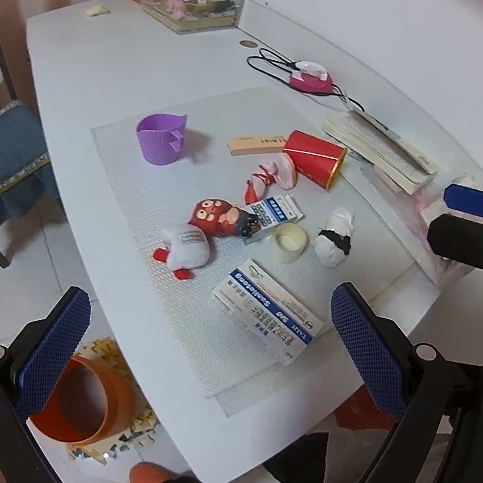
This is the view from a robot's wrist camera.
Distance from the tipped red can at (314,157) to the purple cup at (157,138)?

approximately 20.2 cm

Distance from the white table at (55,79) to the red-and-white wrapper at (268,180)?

approximately 49.3 cm

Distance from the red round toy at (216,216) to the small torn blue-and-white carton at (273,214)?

approximately 7.0 cm

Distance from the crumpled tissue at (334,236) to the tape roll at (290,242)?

approximately 5.2 cm

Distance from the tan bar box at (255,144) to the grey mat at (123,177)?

approximately 19.3 cm

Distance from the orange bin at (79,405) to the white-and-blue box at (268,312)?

approximately 74.9 cm

